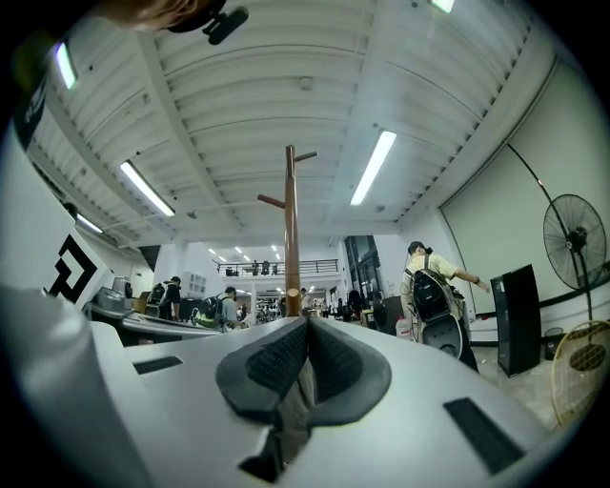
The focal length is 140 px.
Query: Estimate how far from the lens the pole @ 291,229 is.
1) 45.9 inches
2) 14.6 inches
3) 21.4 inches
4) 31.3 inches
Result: 2)
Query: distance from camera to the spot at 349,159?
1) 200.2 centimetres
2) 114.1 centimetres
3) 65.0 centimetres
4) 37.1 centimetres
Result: 1)
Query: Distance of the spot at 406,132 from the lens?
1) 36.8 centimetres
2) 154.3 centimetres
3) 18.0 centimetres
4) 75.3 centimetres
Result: 2)
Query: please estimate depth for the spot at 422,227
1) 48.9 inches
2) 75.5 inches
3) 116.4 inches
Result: 3)
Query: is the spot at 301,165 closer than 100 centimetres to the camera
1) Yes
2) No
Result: 2)
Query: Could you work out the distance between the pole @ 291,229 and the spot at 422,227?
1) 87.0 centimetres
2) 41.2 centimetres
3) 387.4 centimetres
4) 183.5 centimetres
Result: 3)
